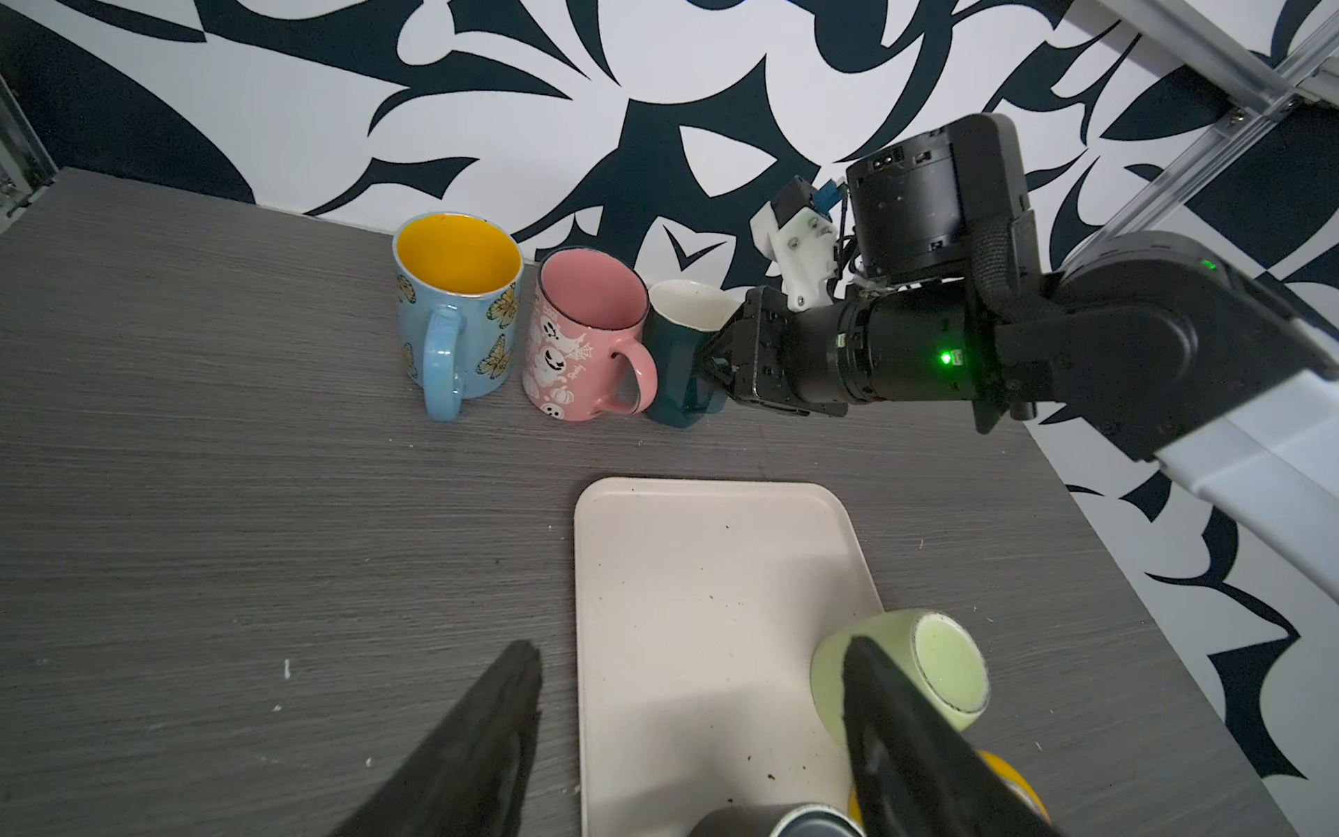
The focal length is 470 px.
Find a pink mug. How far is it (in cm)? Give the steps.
Pixel: (593, 303)
Opposite edges: (529, 339), (641, 328)
Apparent span = sqrt((641 - 529)^2 + (339 - 328)^2) = 113 px
Real span ≈ 9.0 cm
Distance = focal length * real span / apparent span = 470 * 9.0 / 113 = 37.4 cm
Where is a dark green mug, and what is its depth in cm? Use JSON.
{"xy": [671, 326], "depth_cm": 37.1}
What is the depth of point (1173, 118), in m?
0.57
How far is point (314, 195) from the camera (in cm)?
46.6
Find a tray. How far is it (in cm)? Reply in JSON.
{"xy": [722, 573], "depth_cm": 39.1}
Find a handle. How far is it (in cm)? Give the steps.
Pixel: (443, 326)
Opposite edges: (442, 420), (443, 306)
Apparent span = sqrt((443 - 442)^2 + (420 - 306)^2) = 114 px
Real span ≈ 7.5 cm
Distance = focal length * real span / apparent span = 470 * 7.5 / 114 = 30.9 cm
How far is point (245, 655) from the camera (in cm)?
25.8
